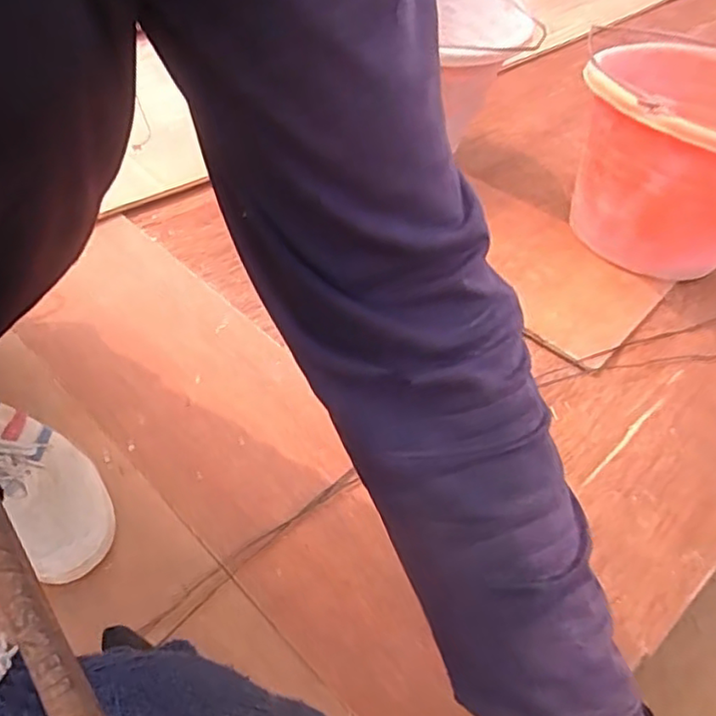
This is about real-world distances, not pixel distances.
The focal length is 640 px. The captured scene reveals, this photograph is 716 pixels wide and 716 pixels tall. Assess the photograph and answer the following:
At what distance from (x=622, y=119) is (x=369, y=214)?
503 millimetres

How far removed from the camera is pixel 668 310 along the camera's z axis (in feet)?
2.320

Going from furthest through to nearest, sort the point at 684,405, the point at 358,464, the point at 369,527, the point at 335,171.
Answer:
the point at 684,405, the point at 369,527, the point at 358,464, the point at 335,171

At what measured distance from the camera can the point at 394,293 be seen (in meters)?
0.253

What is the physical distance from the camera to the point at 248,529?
17.68 inches

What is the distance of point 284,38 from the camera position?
0.208 metres

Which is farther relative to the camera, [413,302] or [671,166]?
[671,166]

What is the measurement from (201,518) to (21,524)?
0.123 meters

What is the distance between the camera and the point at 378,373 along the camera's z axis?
0.262m

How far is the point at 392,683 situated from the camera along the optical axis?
1.290 ft

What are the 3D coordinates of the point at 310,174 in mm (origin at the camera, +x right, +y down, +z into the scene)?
(-19, -65, 233)

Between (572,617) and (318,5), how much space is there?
0.243m

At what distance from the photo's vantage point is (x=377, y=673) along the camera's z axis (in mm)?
395

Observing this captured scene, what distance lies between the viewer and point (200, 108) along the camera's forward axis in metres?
0.254

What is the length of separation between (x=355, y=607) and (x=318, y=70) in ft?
1.104

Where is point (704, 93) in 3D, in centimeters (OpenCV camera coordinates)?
(40.8, -31.3, 84.9)

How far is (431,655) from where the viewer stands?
407 mm

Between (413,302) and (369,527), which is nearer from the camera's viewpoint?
(413,302)

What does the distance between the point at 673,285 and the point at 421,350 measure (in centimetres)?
56.9

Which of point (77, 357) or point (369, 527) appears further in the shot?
point (77, 357)

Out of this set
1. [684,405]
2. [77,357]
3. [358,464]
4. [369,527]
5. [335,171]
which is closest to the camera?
[335,171]

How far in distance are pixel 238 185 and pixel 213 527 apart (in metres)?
0.276

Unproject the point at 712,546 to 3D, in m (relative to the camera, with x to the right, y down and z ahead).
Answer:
(0.267, 0.148, 0.518)
